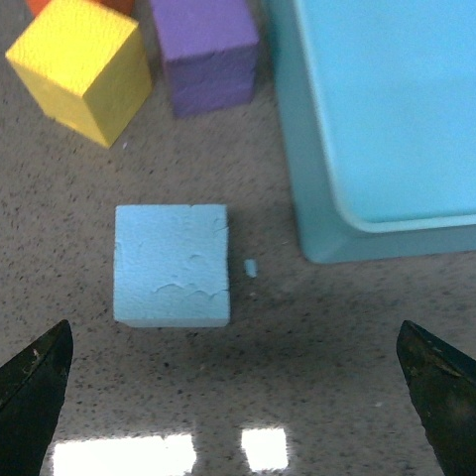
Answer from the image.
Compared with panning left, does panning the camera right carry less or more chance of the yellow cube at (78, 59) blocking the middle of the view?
Less

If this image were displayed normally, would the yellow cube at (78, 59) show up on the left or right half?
Left

